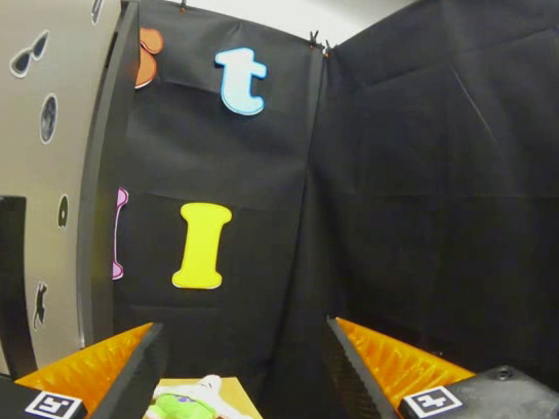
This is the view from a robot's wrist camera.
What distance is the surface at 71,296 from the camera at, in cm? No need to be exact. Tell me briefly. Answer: Around 38 cm.
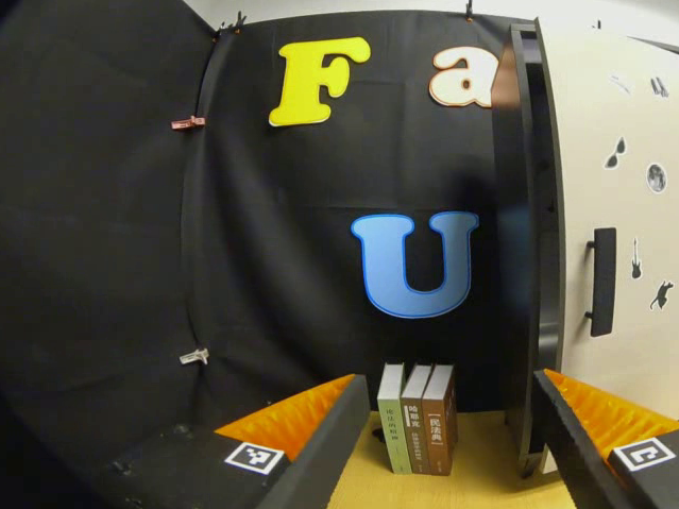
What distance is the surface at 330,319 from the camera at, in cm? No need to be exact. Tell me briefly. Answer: Around 89 cm.
